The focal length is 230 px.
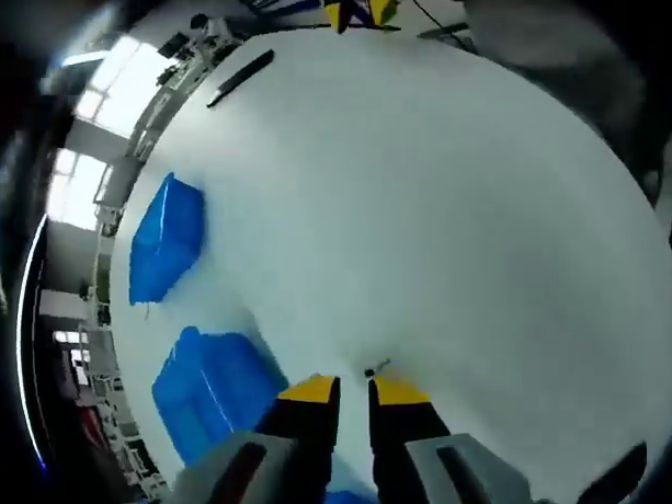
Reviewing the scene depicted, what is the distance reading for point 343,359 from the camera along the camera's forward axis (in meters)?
0.136

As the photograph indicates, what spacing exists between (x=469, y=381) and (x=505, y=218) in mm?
99

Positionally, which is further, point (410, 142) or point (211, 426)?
point (211, 426)

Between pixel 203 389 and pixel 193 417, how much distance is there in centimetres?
5.2

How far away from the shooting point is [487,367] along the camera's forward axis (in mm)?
97

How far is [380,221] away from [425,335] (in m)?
0.076

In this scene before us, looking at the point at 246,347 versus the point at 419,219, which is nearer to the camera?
the point at 419,219

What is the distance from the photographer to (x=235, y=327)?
0.187 m

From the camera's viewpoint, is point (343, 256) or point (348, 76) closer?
point (343, 256)

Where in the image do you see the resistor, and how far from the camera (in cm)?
(377, 369), 12.5 cm

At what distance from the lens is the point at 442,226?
5.02 inches

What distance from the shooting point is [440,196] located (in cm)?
13.2

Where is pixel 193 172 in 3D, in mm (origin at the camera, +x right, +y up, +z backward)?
(-233, 135, -310)

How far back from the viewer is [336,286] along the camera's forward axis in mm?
150

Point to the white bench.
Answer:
[441,209]

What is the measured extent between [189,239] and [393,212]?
220 mm

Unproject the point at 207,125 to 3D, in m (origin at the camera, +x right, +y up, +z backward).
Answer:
(-0.249, 0.251, -0.348)

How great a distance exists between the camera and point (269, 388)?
0.488 ft

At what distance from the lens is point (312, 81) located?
0.738ft
